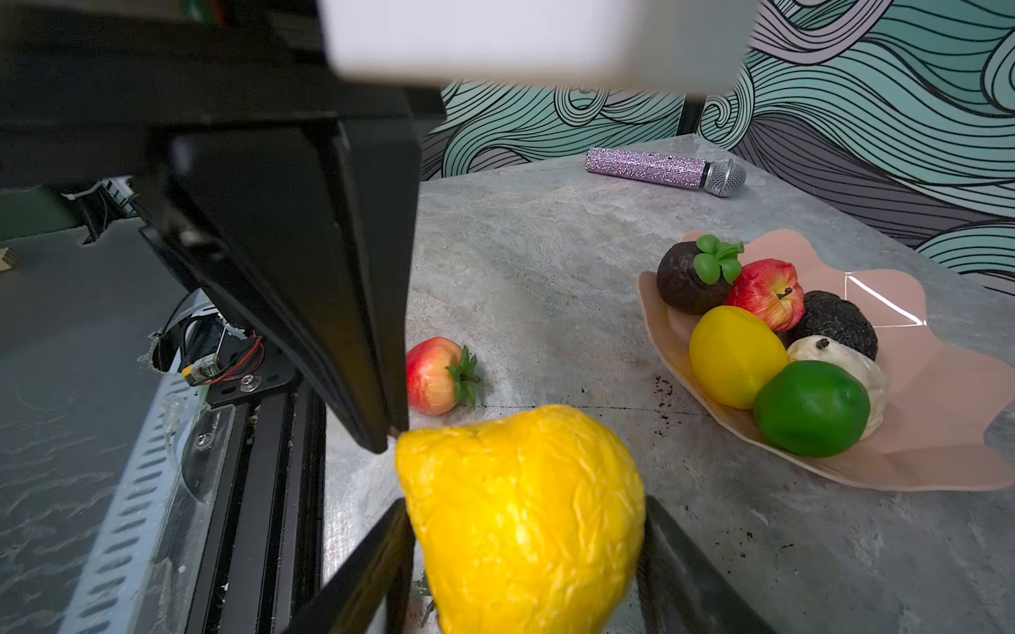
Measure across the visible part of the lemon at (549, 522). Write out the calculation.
True size ~ 4.8 cm
Edge pixels: (422, 547), (644, 505)
Apparent size = sqrt((644 - 422)**2 + (547 - 505)**2) = 226 px
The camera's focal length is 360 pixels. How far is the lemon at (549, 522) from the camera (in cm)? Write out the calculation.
Distance = focal length * true size / apparent size = 360 * 4.8 / 226 = 7.6 cm
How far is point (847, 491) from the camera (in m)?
0.26
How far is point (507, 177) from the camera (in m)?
0.61
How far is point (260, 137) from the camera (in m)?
0.06
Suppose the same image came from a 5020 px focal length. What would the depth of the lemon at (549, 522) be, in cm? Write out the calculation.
Distance = focal length * true size / apparent size = 5020 * 4.8 / 226 = 106.6 cm
